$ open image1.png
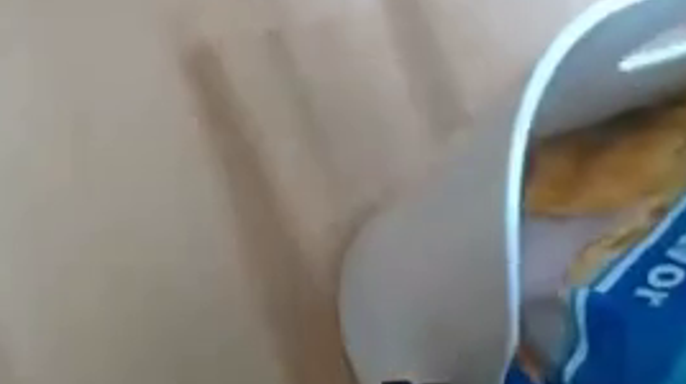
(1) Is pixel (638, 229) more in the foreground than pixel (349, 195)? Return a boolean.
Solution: True
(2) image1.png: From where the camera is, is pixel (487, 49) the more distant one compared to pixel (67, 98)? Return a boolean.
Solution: True
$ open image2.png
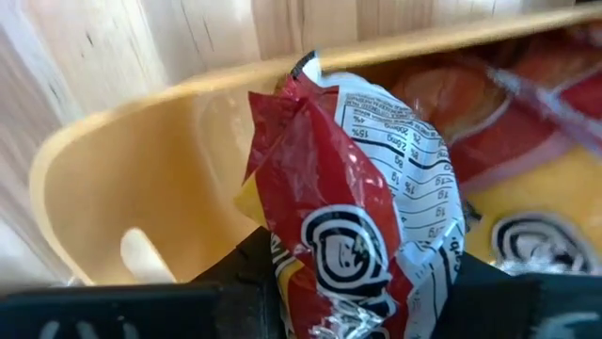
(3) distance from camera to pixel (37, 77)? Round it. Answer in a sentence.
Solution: The camera is 13 centimetres from pixel (37, 77).
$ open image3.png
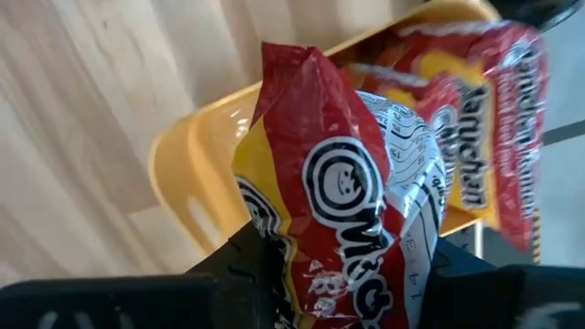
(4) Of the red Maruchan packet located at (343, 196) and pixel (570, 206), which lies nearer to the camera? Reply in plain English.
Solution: The red Maruchan packet located at (343, 196), by the look of it.
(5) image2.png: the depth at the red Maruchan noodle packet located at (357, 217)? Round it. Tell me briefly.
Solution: Close to 6 centimetres.
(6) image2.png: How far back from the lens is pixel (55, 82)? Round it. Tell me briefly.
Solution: 14 centimetres.
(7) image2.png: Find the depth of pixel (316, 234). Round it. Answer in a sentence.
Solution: I'd estimate 6 centimetres.
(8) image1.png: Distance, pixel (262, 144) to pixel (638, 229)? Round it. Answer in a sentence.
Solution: I get 7 centimetres.
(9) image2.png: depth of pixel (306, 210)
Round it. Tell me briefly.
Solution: Depth: 6 centimetres.
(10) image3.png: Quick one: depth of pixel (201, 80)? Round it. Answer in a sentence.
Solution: It's 22 centimetres away.
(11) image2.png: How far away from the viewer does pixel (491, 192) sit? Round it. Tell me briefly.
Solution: Maybe 8 centimetres.
